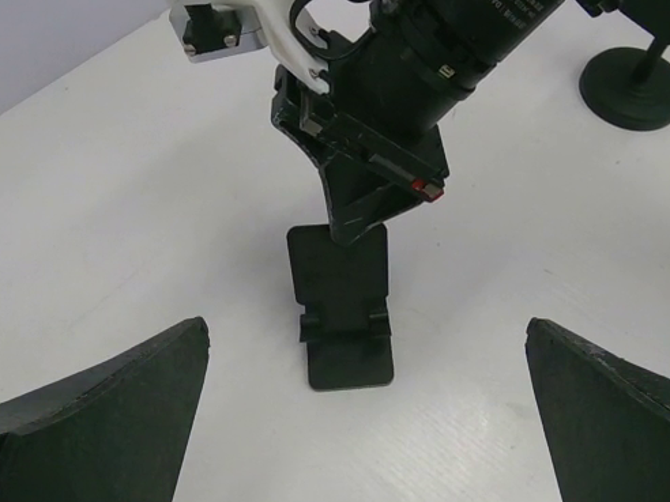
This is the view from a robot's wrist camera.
At what distance from the camera does the surface at (86, 151) appear?
Answer:
Its depth is about 55.9 centimeters.
How far do you reckon the surface at (376, 283) is from the surface at (86, 151)?
Answer:
Somewhere around 35.1 centimeters.
Say the depth of the surface at (595, 104).
Answer:
Approximately 55.5 centimeters.
Distance of the surface at (123, 196) from camera < 30 centimeters? Return a boolean.
Answer:
false
